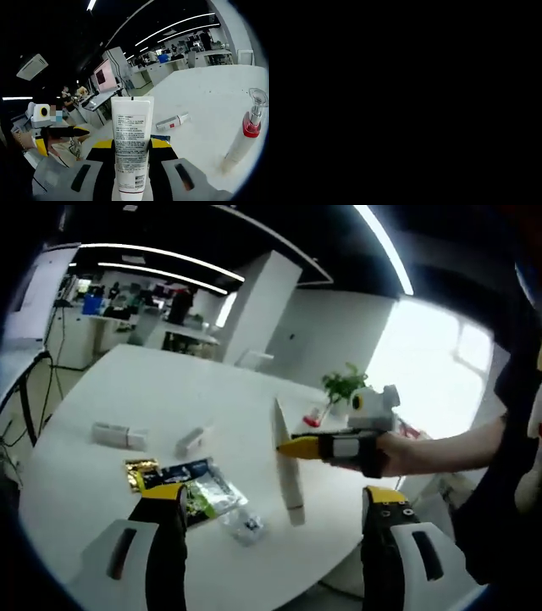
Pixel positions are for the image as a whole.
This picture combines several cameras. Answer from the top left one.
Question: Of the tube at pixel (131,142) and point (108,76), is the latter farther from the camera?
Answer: yep

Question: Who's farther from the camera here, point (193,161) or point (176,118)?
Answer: point (176,118)

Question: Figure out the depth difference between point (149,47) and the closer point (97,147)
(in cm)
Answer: Approximately 502.0 cm.

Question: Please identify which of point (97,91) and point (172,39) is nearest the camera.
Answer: Point (97,91) is in front.

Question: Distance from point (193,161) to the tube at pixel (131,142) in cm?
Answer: Somewhere around 17.8 cm.

